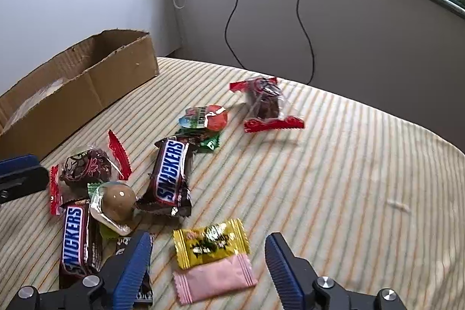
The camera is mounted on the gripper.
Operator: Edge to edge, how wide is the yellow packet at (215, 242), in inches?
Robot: About 0.9in.
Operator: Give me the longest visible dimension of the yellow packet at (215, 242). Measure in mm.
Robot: About 47mm.
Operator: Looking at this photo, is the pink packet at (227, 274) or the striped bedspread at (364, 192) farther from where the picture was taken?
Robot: The striped bedspread.
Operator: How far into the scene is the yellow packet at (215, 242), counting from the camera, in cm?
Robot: About 14.7cm.
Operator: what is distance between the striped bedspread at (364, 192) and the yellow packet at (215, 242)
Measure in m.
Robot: About 0.126m.
